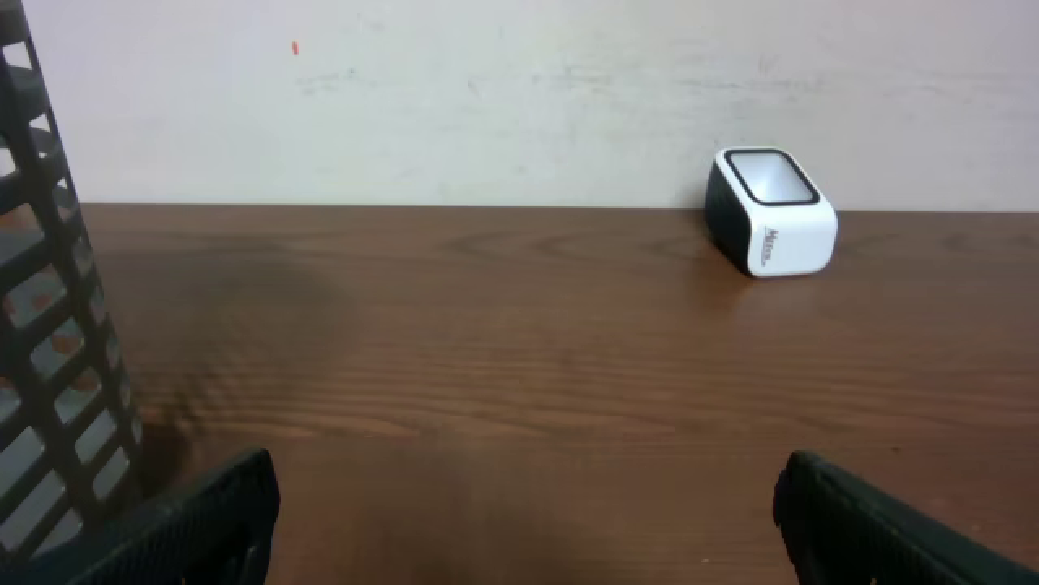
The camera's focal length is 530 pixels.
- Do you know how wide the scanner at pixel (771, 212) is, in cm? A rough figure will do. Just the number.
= 12
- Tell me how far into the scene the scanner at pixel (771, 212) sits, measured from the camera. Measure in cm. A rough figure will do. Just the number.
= 46
